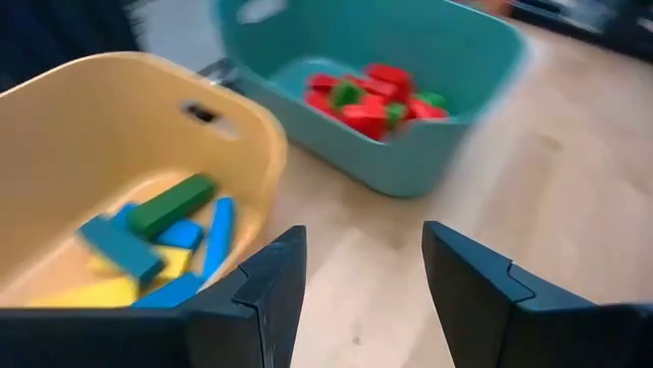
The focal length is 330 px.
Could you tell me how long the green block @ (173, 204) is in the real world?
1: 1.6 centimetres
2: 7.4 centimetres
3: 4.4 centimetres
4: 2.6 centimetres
2
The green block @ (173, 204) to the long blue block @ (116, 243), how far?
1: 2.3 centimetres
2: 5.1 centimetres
2
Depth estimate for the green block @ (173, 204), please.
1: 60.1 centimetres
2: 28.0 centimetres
2
